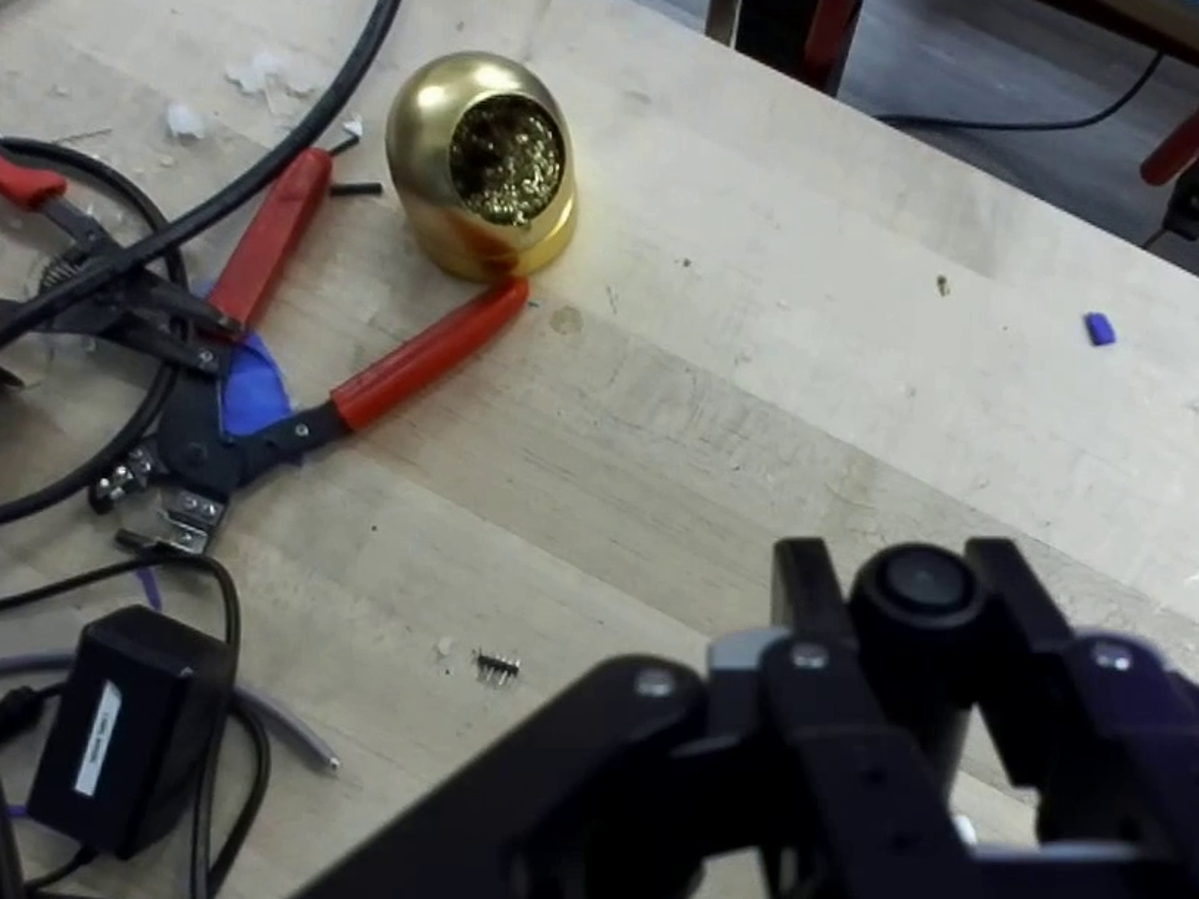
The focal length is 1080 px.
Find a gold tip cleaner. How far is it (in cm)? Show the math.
Location: (486, 162)
Edge pixels: (449, 55), (518, 274)
Size in the image = √((518 - 449)² + (274 - 55)²) = 230 px
Physical size ≈ 8.0 cm
Distance = focal length · physical size / size in the image = 1080 · 8.0 / 230 = 37.6 cm
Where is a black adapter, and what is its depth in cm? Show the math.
Location: (133, 729)
Edge pixels: (82, 845), (178, 621)
Size in the image = √((178 - 82)² + (845 - 621)²) = 244 px
Physical size ≈ 7.5 cm
Distance = focal length · physical size / size in the image = 1080 · 7.5 / 244 = 33.2 cm
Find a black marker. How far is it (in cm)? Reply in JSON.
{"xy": [924, 596], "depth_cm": 14.5}
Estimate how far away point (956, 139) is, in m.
1.487
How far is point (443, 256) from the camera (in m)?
0.415
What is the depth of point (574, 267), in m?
0.430
